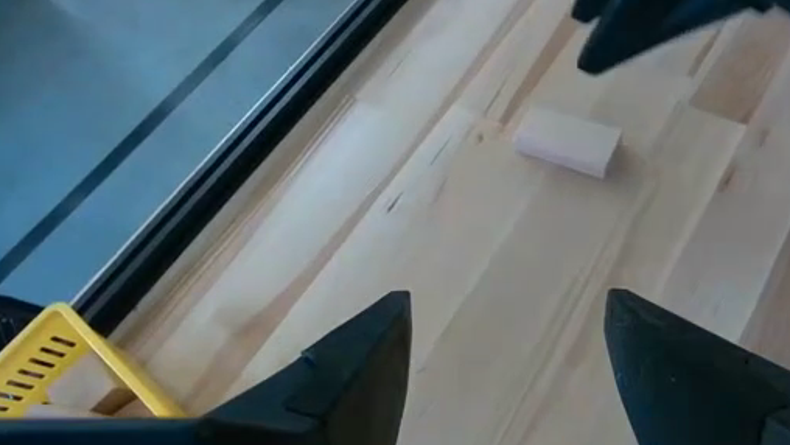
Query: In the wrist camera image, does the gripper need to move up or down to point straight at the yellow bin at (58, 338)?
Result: Down.
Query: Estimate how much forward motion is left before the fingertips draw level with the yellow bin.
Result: About 13.2 cm.
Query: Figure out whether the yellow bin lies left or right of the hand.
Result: Left.
